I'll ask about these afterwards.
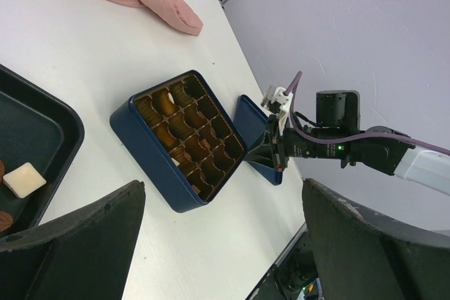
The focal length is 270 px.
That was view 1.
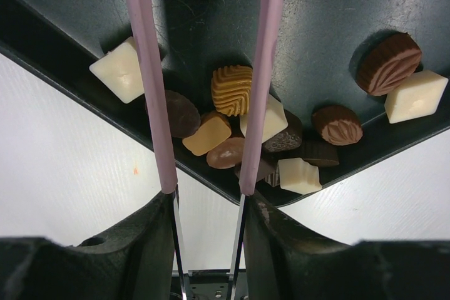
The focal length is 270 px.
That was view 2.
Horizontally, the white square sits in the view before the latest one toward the left.
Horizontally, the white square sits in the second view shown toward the right.
